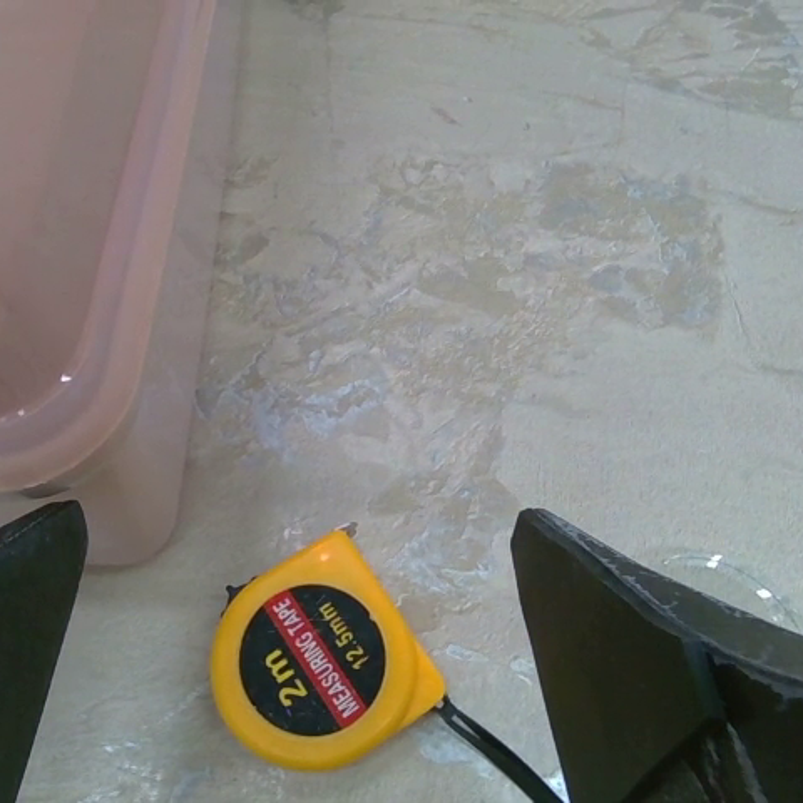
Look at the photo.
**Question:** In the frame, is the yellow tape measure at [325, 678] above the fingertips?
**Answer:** no

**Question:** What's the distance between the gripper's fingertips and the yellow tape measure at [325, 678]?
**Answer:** about 68 millimetres

